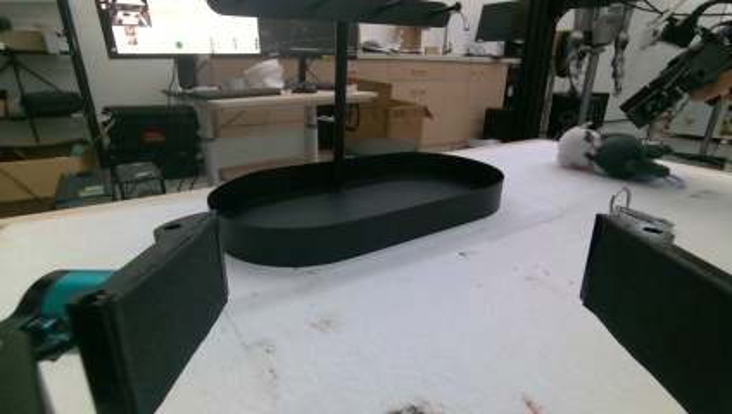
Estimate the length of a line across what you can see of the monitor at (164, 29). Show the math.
Real span ~ 58.2 cm
Edges: (102, 29), (258, 29)
Apparent span = 258 - 102 = 156 px
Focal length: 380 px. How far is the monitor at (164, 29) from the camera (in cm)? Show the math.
Distance from the camera = focal length * real span / apparent span = 380 * 58.2 / 156 = 141.8 cm
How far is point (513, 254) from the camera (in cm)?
28.6
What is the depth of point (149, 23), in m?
1.39
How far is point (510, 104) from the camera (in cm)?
356.6
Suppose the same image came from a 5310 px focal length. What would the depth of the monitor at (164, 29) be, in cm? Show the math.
Distance from the camera = focal length * real span / apparent span = 5310 * 58.2 / 156 = 1981.0 cm
